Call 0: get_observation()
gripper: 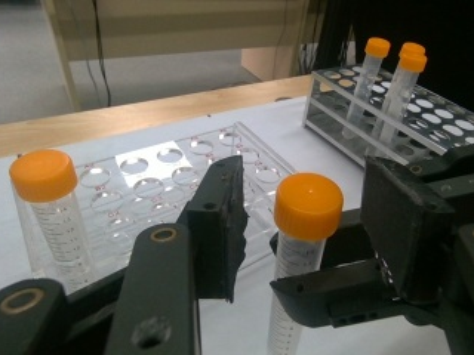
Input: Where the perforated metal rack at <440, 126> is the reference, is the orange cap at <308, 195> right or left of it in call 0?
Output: left
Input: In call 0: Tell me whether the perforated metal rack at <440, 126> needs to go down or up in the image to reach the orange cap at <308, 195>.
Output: down
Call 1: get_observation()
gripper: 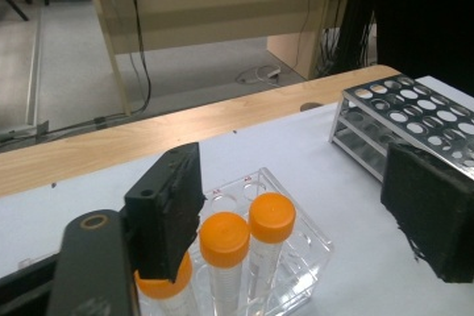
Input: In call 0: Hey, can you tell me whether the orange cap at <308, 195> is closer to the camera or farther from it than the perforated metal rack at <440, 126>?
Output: closer
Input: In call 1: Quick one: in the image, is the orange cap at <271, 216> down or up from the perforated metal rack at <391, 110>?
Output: down
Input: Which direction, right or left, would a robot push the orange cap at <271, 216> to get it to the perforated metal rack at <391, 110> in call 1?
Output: right
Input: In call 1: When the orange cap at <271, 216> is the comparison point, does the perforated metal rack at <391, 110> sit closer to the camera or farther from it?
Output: farther
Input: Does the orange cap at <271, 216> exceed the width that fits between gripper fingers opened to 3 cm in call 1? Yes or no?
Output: no
